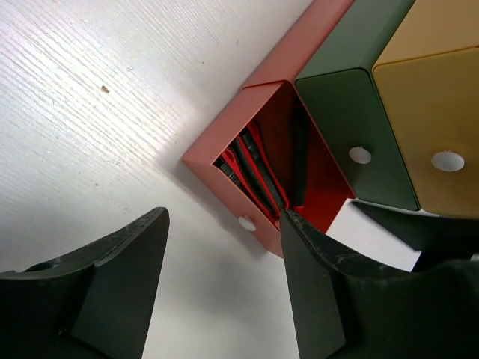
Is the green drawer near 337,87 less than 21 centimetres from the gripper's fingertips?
Yes.
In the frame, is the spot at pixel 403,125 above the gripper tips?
Yes.
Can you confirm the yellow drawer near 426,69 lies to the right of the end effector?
Yes.
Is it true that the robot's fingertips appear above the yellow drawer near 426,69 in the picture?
No.
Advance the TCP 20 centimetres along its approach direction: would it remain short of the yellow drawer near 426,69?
No.
